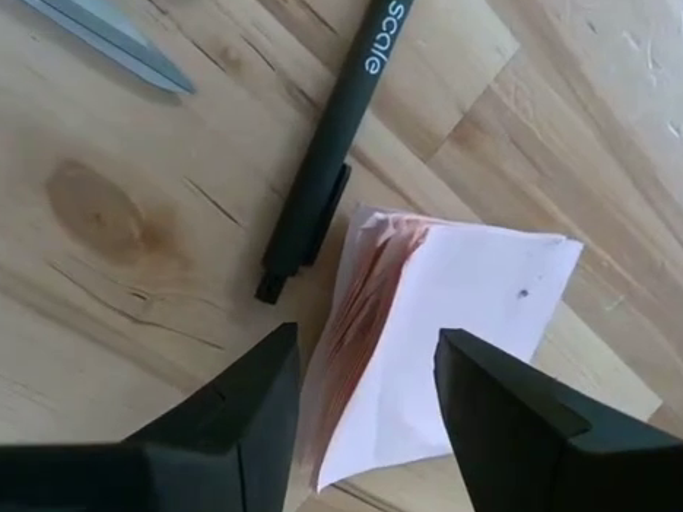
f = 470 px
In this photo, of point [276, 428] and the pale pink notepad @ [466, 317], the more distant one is the pale pink notepad @ [466, 317].
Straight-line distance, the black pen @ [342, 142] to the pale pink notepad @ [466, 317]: 6 cm.
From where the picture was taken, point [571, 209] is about 15 cm away.
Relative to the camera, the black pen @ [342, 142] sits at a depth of 12 cm.
